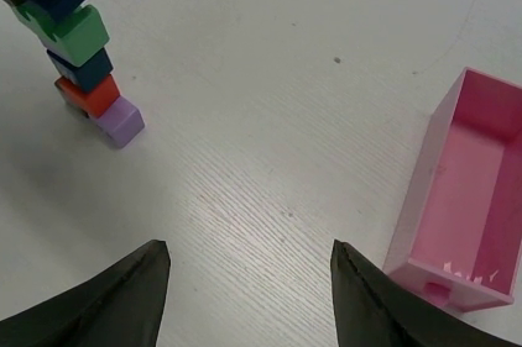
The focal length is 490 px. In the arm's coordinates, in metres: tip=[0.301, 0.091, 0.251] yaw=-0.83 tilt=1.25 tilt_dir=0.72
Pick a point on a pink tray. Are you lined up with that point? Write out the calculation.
Pink tray: at (455, 248)
Where the gripper would land if it went straight down: (244, 329)
Gap right in the image ≈ 0.172 m
Gap up in the image ≈ 0.066 m
Image right, in the arm's axes = (cos(yaw), sin(yaw)) = (cos(-0.83), sin(-0.83)) = (0.675, -0.738)
Image up, in the arm's axes = (-sin(yaw), cos(yaw)) = (0.738, 0.675)
Move = gap right · image right + gap up · image up = 0.172 · (0.675, -0.738) + 0.066 · (0.738, 0.675) = (0.165, -0.082) m
Target = tip + move = (0.301, 0.091) + (0.165, -0.082) = (0.466, 0.009) m
Length of the move = √(0.165² + (-0.082)²) = 0.184 m
Lined up (within 0.02 m)? 0.184 ≥ 0.02, so no
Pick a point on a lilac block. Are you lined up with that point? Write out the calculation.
Lilac block: at (119, 124)
Where the gripper would land if it went straight down: (244, 329)
Gap right in the image ≈ -0.106 m
Gap up in the image ≈ 0.157 m
Image right, in the arm's axes = (cos(yaw), sin(yaw)) = (cos(-0.83), sin(-0.83)) = (0.675, -0.738)
Image up, in the arm's axes = (-sin(yaw), cos(yaw)) = (0.738, 0.675)
Move = gap right · image right + gap up · image up = -0.106 · (0.675, -0.738) + 0.157 · (0.738, 0.675) = (0.044, 0.184) m
Target = tip + move = (0.301, 0.091) + (0.044, 0.184) = (0.345, 0.275) m
Length of the move = √(0.044² + 0.184²) = 0.189 m
Lined up (within 0.02 m)? 0.189 ≥ 0.02, so no
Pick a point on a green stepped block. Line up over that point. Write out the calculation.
Green stepped block: at (76, 38)
Where the gripper would land if it went straight down: (244, 329)
Gap right in the image ≈ -0.111 m
Gap up in the image ≈ 0.161 m
Image right, in the arm's axes = (cos(yaw), sin(yaw)) = (cos(-0.83), sin(-0.83)) = (0.675, -0.738)
Image up, in the arm's axes = (-sin(yaw), cos(yaw)) = (0.738, 0.675)
Move = gap right · image right + gap up · image up = -0.111 · (0.675, -0.738) + 0.161 · (0.738, 0.675) = (0.044, 0.191) m
Target = tip + move = (0.301, 0.091) + (0.044, 0.191) = (0.345, 0.282) m
Length of the move = √(0.044² + 0.191²) = 0.196 m
Lined up to begin with (within 0.02 m)? 0.196 ≥ 0.02, so no
